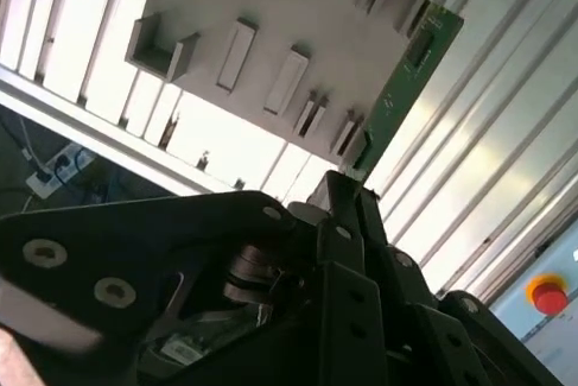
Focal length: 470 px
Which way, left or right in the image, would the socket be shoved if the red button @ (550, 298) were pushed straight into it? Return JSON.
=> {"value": "left"}
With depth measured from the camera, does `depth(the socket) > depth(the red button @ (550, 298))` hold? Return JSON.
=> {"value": "yes"}
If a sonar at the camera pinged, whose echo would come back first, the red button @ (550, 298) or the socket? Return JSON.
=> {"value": "the red button"}
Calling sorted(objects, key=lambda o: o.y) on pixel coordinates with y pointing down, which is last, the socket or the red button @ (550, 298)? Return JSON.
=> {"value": "the red button"}
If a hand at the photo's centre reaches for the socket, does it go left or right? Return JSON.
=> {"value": "left"}
